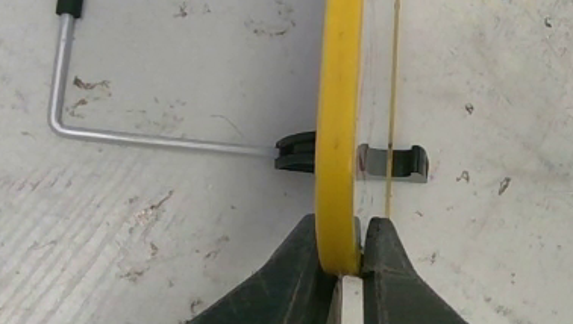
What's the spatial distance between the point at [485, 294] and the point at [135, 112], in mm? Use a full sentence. Measured in 3D, the distance from the point at [485, 294] to the point at [135, 112] is 190 mm.
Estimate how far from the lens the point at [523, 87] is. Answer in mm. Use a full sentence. From the viewpoint of this photo, the point at [523, 87] is 349 mm away.
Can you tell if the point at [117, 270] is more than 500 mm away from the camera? No
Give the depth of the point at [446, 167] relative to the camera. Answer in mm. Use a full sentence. Relative to the camera, the point at [446, 167] sits at a depth of 330 mm.
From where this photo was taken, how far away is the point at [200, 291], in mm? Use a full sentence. From the lens, the point at [200, 291] is about 294 mm away.
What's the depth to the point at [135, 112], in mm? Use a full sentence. The picture puts the point at [135, 112] at a depth of 302 mm.
